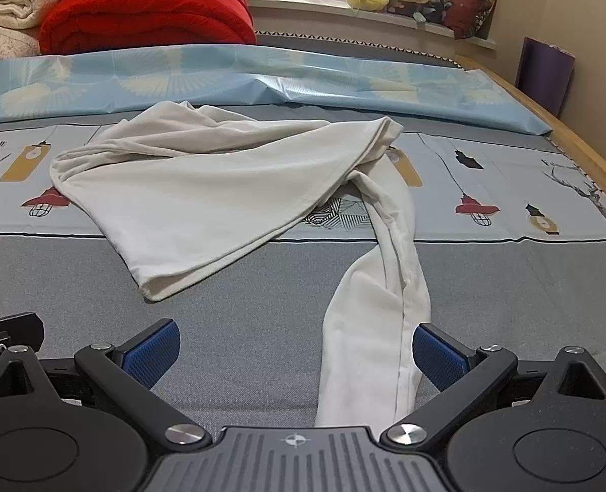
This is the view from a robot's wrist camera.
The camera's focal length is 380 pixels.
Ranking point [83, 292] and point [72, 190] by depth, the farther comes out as point [72, 190].
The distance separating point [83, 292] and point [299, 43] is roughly 113.7 cm.
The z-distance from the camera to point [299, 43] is 116.8 cm.
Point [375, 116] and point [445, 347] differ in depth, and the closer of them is point [445, 347].
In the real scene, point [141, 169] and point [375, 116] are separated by 49.1 cm, point to point.
